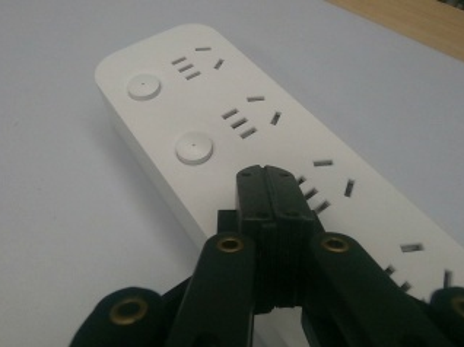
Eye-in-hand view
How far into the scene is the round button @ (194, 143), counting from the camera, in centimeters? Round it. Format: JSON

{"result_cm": 12}

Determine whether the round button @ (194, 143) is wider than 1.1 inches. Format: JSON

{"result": false}

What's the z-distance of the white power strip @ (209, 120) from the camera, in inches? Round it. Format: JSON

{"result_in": 5}

